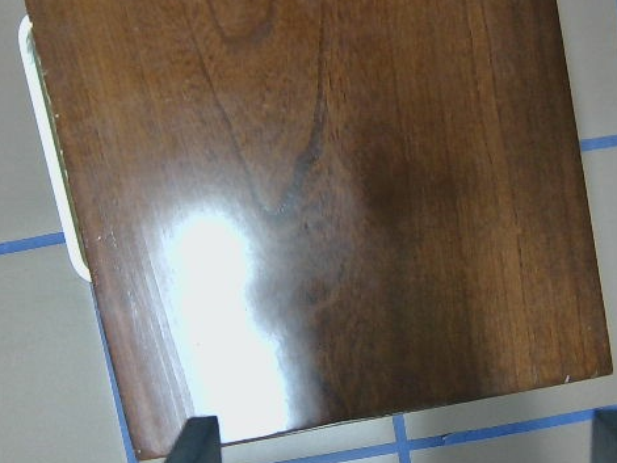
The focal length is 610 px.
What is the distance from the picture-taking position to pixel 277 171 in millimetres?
312

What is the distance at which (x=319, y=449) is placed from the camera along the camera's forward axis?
0.558 meters

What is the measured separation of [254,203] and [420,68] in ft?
0.358

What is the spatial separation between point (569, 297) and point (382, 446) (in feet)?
0.985

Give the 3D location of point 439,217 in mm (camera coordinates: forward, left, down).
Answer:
(309, -67, -7)

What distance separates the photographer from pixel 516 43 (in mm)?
294

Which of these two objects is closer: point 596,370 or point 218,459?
point 218,459

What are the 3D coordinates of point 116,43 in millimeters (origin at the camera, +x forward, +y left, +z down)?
(308, 96, -94)

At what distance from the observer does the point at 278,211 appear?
0.314 m

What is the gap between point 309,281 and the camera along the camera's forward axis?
1.043 feet

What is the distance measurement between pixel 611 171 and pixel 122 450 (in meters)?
0.499

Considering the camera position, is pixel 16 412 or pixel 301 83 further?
pixel 16 412

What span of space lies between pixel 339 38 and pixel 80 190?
15.3 centimetres

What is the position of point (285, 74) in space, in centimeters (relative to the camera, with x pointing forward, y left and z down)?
(30.5, 1.2, -7.9)

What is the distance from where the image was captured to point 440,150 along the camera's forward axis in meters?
0.305

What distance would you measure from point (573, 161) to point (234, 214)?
0.176 metres

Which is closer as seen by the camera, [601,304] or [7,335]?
[601,304]

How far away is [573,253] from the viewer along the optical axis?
0.306m

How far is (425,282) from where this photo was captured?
1.029ft

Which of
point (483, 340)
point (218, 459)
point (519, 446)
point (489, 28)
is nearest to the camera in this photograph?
point (218, 459)

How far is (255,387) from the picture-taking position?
0.327m

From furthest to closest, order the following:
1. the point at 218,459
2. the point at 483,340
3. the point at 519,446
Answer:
the point at 519,446
the point at 483,340
the point at 218,459

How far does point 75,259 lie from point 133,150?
0.126 meters
